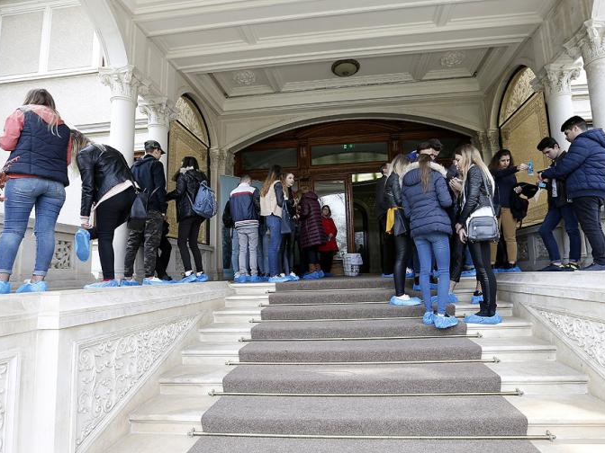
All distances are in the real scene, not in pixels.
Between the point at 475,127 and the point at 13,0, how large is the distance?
31.9ft

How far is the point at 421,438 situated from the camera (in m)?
2.18

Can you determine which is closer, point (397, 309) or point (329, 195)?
point (397, 309)

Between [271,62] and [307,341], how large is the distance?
188 inches

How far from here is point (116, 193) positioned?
3233 millimetres

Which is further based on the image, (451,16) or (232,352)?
(451,16)

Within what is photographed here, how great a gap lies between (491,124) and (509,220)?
3.61 m

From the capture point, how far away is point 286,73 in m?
7.48

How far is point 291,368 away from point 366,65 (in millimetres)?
6132

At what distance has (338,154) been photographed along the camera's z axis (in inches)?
352

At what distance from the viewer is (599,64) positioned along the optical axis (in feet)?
14.1

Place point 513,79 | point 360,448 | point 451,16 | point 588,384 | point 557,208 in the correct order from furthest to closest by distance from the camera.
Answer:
point 513,79 > point 451,16 > point 557,208 > point 588,384 > point 360,448

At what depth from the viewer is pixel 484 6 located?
17.2ft

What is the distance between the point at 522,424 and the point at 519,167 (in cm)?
323

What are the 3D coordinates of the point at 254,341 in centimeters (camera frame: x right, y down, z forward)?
(-44, 105, 355)

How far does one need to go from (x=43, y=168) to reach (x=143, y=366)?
152cm

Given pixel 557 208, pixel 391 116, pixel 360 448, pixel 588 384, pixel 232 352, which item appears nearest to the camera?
pixel 360 448

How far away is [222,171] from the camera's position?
845 cm

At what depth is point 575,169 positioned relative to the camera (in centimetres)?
377

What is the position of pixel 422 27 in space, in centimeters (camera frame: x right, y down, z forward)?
(179, -297, 563)

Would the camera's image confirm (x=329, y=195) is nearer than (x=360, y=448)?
No

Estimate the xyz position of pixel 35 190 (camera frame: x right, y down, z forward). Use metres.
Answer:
(-1.78, -0.24, 2.66)

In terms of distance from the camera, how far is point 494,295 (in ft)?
11.2
